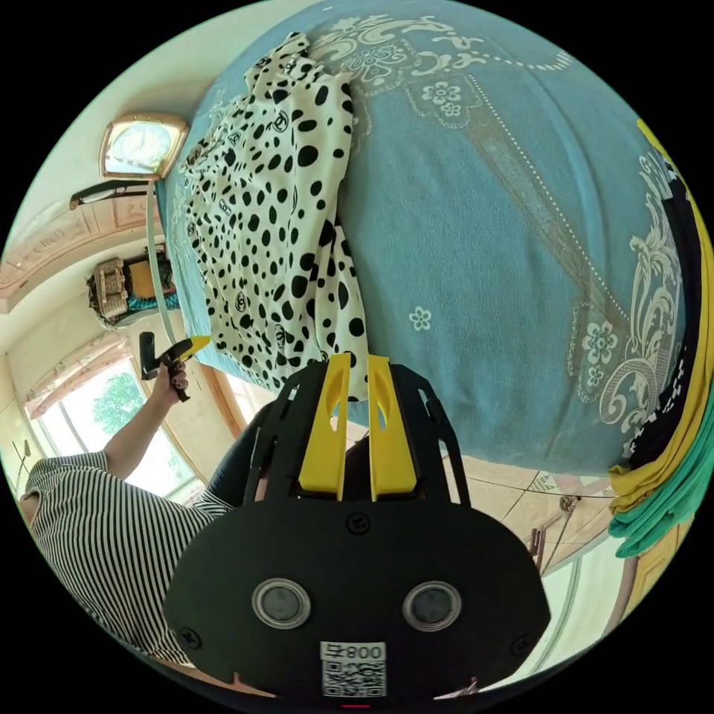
0.1 m: is the spot at pixel x=404, y=491 farther than that from the camera?
no

What's the z-distance of the spot at pixel x=213, y=236 from the camera in metres?
0.375 m

Using depth, how far is the spot at pixel x=333, y=319 from the spot at pixel x=298, y=351 in metres?
0.099 m

is the spot at pixel x=347, y=196 further away than 0.3 m from cam
no

Depth to the spot at pixel x=298, y=351, please. (Unit: metres)
0.327 m

Give me the range from the camera to the spot at pixel x=256, y=390. (Unit: metres)
2.193 m

